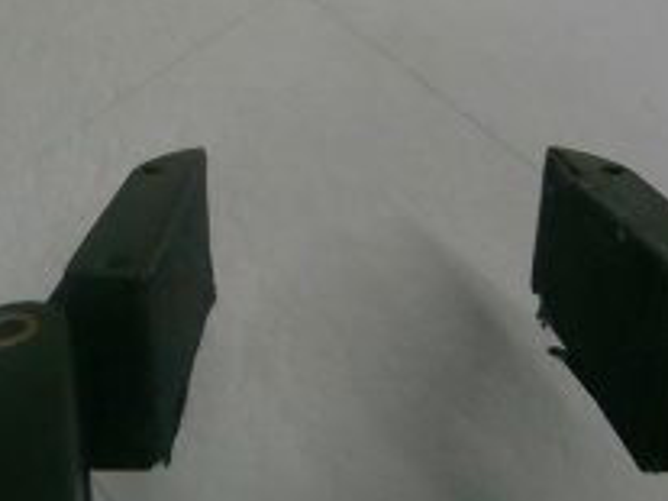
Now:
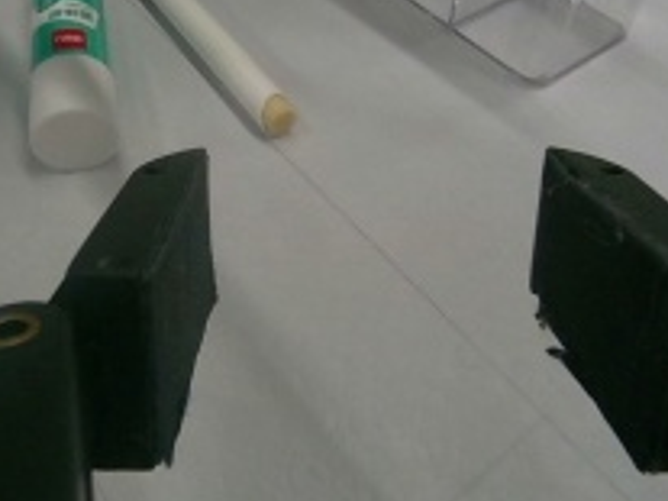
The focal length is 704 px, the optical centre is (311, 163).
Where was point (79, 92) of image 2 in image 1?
out of view
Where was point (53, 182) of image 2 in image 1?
out of view
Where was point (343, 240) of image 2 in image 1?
out of view
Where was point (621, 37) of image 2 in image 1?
out of view
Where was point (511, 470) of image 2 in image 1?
[253, 30]
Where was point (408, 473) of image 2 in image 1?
[143, 40]
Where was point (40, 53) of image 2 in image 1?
out of view
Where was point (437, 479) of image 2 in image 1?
[173, 43]
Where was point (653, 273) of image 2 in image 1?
on the gripper
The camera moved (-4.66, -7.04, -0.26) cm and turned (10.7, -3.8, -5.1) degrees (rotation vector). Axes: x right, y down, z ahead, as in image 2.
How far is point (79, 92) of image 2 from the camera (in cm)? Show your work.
Match in image 1: out of view, so can't triangulate
Depth ~ 20.4 cm
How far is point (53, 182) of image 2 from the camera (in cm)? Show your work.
Match in image 1: out of view, so can't triangulate
Depth ~ 21.3 cm
